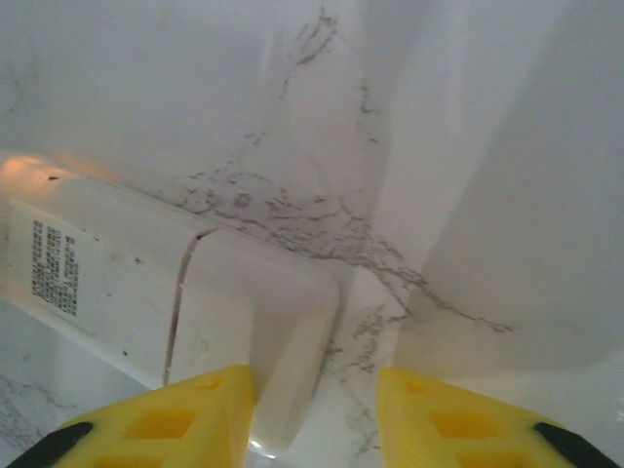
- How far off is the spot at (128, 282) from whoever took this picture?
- 10.4 cm
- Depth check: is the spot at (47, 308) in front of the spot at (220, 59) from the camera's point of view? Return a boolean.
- false
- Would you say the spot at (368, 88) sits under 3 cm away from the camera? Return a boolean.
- false
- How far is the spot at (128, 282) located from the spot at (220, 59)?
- 6.5 cm
